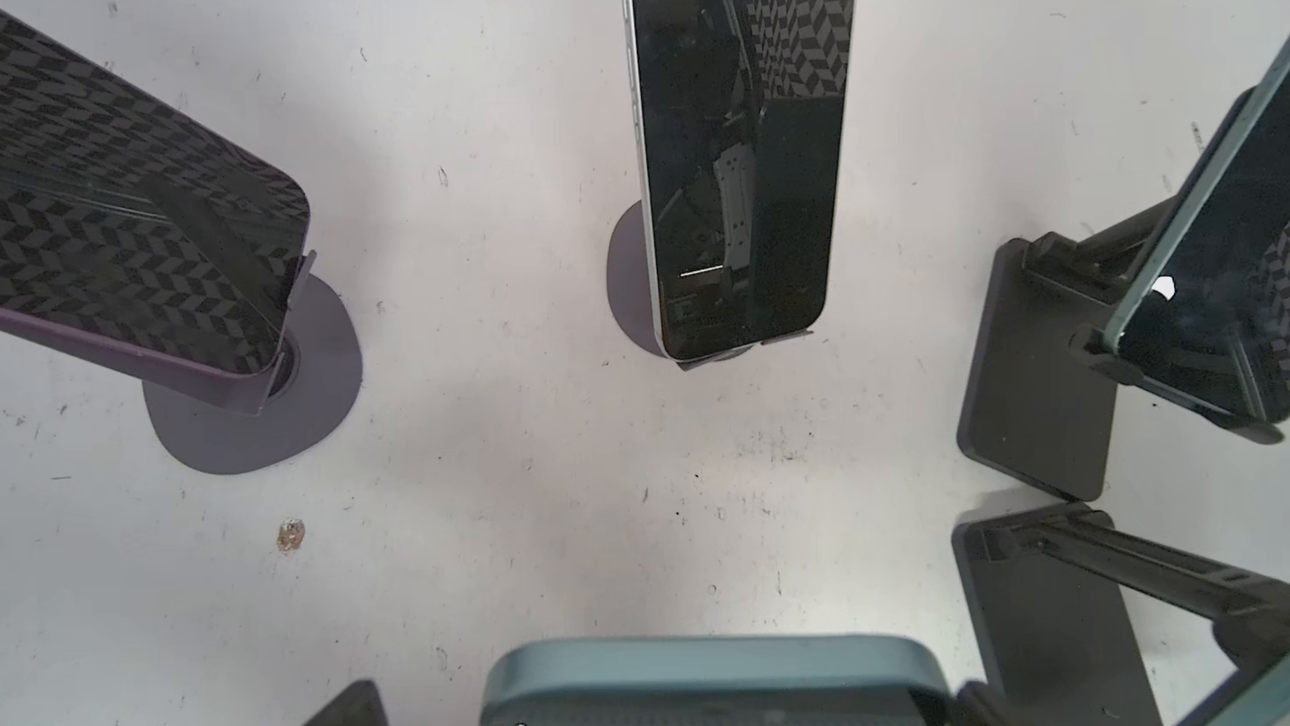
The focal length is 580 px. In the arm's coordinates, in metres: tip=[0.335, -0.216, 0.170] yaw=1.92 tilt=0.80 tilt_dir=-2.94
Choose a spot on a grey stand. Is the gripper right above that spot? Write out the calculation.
Grey stand: pixel (224, 443)
Where the gripper would land: (643, 700)
Gap right in the picture ≈ -0.154 m
Gap up in the picture ≈ 0.068 m
Picture right, in the arm's axes = (cos(yaw), sin(yaw)) = (cos(1.92), sin(1.92)) = (-0.342, 0.940)
Picture up, in the arm's axes = (-sin(yaw), cos(yaw)) = (-0.940, -0.342)
Move = gap right · picture right + gap up · picture up = -0.154 · (-0.342, 0.940) + 0.068 · (-0.940, -0.342) = (-0.011, -0.168) m
Goal = tip + move = (0.335, -0.216) + (-0.011, -0.168) = (0.324, -0.384) m
Length of the move = √((-0.011)² + (-0.168)²) = 0.168 m
Lined up (within 0.02 m)? 0.168 ≥ 0.02, so no
